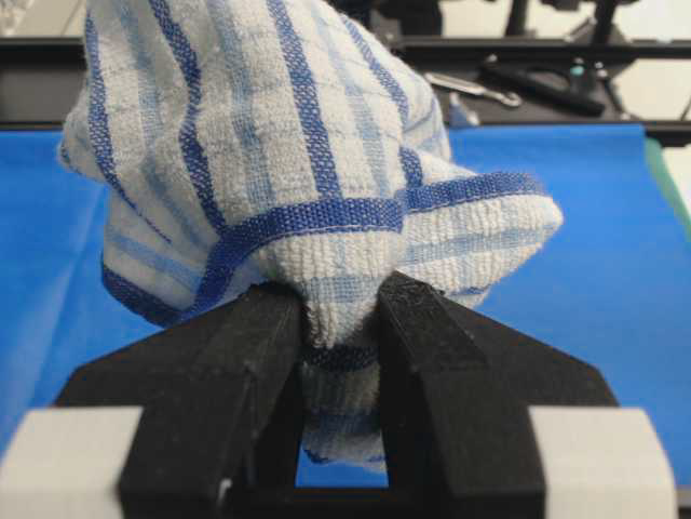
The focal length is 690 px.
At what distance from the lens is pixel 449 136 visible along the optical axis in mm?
671

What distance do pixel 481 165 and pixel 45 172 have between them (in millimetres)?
409

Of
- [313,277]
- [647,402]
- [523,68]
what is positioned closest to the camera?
[313,277]

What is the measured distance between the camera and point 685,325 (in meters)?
0.507

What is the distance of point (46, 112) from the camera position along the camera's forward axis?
73.9 centimetres

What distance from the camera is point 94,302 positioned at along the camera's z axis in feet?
1.717

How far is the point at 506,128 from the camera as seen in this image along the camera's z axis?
671 mm

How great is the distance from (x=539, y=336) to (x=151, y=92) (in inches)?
15.90

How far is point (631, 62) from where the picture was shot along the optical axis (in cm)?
82.1

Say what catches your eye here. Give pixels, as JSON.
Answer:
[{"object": "towel", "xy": [293, 142]}]

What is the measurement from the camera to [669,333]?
19.76 inches

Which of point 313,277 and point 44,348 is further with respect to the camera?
point 44,348

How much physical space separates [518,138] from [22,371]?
0.478 metres

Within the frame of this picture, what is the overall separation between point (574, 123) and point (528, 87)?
0.378 feet

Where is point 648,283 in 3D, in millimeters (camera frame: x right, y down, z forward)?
(248, 23, 539)

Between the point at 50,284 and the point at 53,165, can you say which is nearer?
the point at 50,284

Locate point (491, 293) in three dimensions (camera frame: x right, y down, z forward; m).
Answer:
(0.122, 0.030, 0.530)

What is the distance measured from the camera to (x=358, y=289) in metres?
0.133
